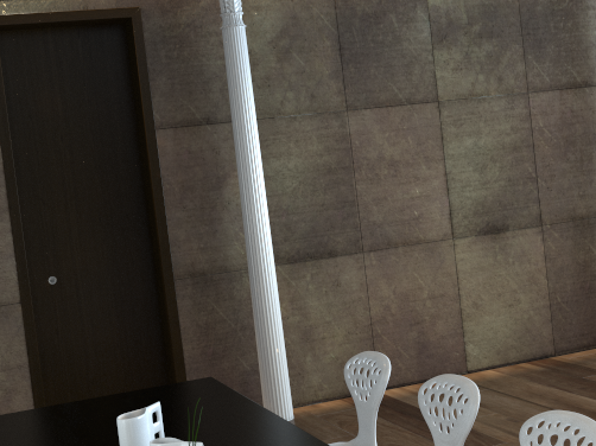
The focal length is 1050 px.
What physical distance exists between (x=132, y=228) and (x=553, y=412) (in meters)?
4.36

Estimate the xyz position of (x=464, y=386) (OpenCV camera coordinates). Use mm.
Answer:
(593, 580, 3743)

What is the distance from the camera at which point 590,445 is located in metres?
5.62

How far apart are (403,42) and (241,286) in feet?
6.88

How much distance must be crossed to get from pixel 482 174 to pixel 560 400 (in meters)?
1.86

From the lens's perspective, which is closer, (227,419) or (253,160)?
(227,419)

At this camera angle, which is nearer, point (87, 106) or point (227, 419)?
point (227, 419)

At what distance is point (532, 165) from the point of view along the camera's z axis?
25.9ft

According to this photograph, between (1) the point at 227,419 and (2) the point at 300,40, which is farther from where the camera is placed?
(2) the point at 300,40

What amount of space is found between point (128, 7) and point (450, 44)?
2.35 metres

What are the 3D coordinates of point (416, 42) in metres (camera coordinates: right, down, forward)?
(0.85, -1.30, 7.55)

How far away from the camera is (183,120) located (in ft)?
22.9

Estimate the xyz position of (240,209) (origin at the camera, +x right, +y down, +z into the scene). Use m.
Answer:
(-0.39, -0.09, 7.13)

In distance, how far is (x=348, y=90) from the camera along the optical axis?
7.38m

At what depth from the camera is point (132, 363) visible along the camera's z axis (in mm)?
7127

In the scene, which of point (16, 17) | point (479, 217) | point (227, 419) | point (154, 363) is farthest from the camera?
point (479, 217)

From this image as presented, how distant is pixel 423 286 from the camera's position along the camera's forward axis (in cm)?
760

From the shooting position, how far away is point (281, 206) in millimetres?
7225

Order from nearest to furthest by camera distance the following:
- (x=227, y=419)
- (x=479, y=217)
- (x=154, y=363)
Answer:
(x=227, y=419)
(x=154, y=363)
(x=479, y=217)

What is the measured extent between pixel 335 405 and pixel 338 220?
1280 mm

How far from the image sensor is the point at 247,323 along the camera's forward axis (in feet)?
23.5

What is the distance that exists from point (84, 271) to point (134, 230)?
0.43 metres

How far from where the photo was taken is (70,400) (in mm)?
6992
